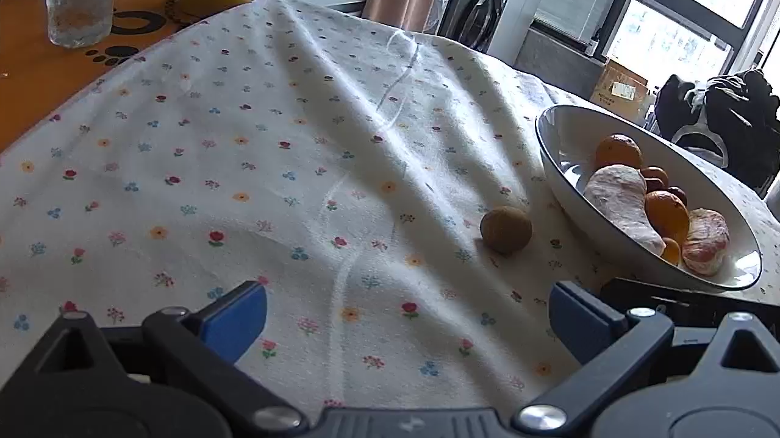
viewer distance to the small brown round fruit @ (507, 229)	9 inches
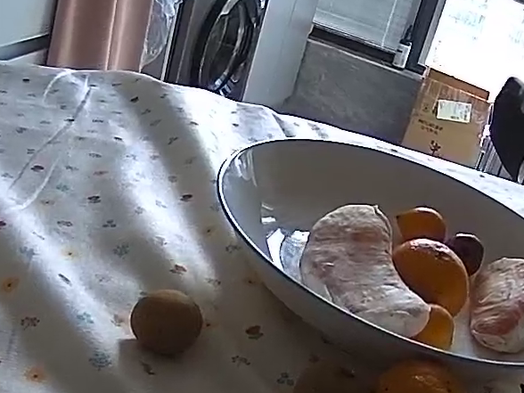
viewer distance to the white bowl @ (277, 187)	14 inches
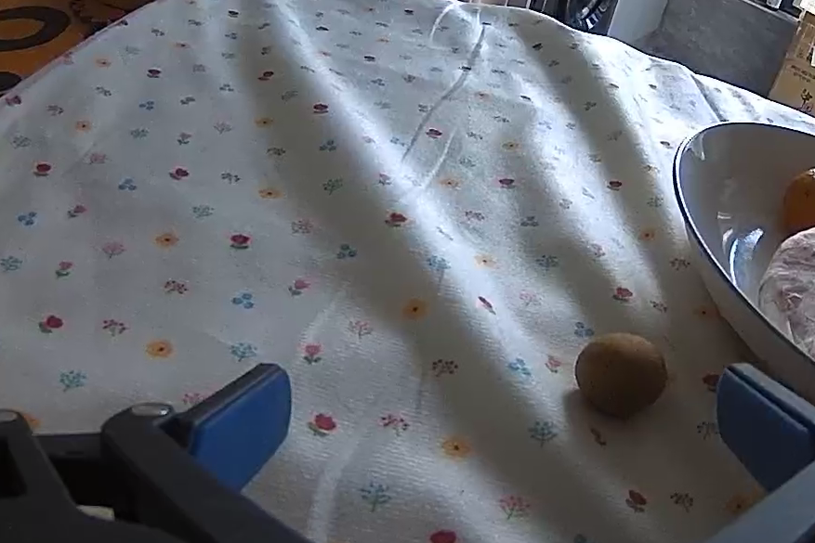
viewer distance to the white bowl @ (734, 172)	12 inches
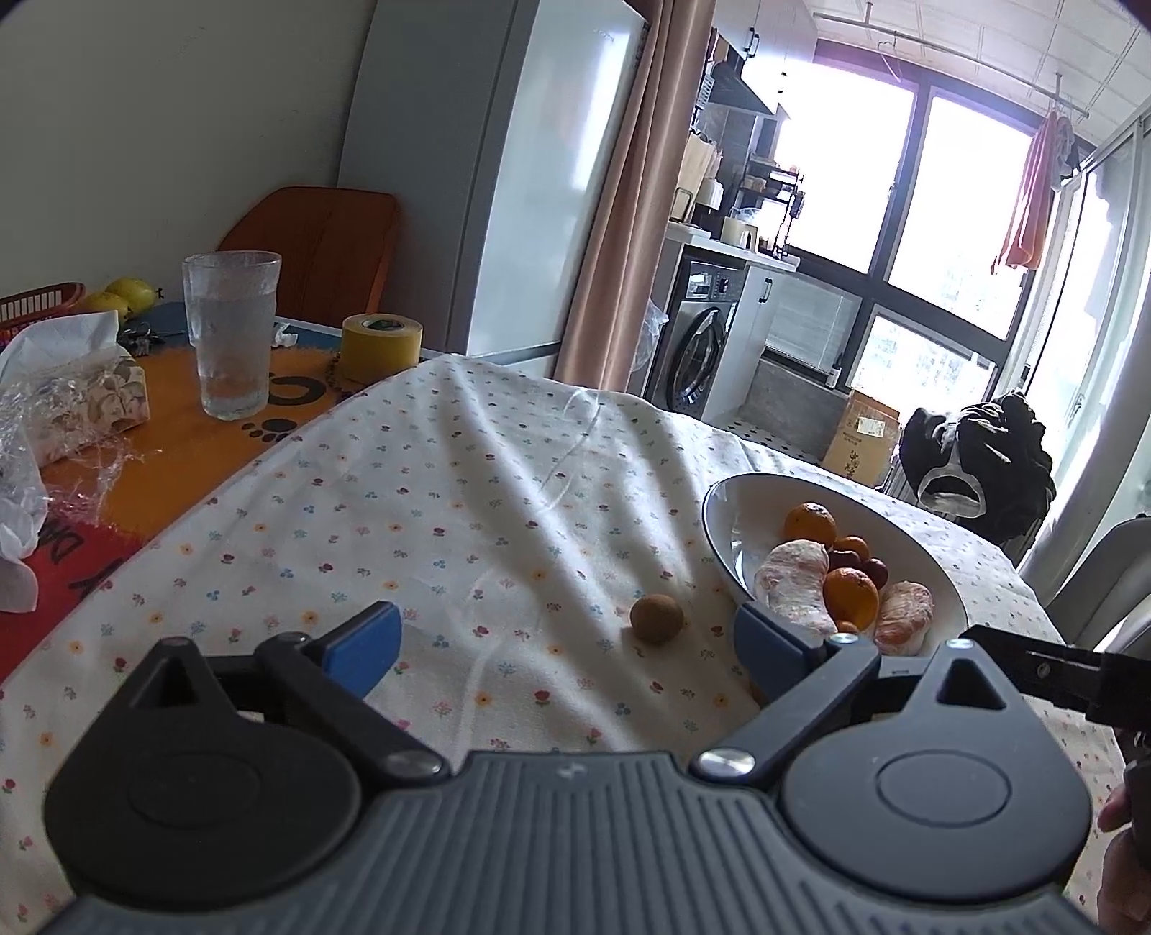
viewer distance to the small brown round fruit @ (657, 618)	10 inches
